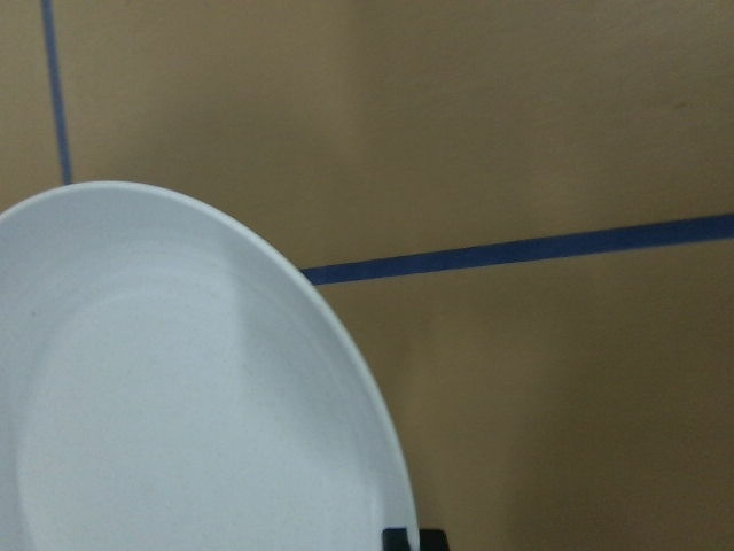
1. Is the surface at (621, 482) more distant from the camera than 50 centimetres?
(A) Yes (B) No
(B)
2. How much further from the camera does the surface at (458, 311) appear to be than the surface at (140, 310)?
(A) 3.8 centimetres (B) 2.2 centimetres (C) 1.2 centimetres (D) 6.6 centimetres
(D)
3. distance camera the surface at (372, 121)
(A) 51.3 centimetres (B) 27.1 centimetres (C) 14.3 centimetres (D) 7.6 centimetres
(B)
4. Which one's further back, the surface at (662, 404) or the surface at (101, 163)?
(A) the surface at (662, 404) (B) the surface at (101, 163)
(B)
